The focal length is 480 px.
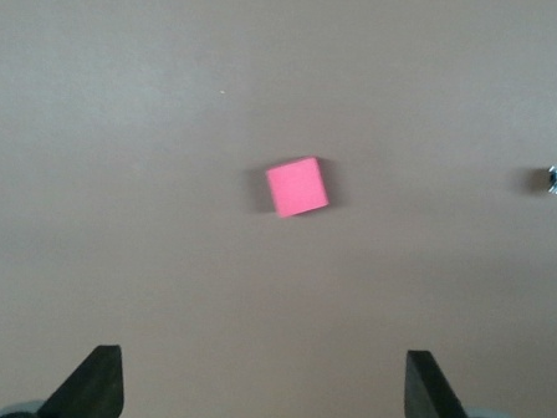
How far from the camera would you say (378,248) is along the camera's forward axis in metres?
0.641

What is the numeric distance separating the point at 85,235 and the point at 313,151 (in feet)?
1.073

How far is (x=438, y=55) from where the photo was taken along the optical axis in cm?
59.8

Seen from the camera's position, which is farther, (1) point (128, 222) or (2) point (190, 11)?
(1) point (128, 222)

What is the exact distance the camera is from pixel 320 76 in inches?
24.01

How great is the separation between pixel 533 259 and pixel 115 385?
62.1cm

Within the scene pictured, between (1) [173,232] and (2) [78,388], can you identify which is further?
(1) [173,232]

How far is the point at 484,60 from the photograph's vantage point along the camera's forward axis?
596 mm

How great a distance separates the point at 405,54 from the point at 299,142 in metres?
0.176

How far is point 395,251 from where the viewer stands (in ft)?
2.101

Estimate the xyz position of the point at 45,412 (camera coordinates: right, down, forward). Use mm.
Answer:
(-56, 49, 118)

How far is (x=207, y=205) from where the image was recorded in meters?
0.643

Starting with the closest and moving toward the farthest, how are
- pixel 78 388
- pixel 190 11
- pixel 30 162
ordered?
pixel 78 388
pixel 190 11
pixel 30 162

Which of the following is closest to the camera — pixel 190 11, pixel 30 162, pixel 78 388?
pixel 78 388

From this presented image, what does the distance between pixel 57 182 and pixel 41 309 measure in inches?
7.04

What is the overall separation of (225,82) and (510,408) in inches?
23.32

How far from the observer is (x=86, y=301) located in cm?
67.1

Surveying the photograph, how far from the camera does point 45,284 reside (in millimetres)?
670

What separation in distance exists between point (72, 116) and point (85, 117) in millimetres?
16

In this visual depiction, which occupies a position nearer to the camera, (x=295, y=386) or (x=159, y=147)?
(x=159, y=147)

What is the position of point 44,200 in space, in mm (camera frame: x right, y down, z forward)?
(-313, -11, 652)

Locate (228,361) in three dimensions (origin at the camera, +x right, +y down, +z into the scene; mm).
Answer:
(-69, 210, 675)

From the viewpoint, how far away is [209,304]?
664 mm
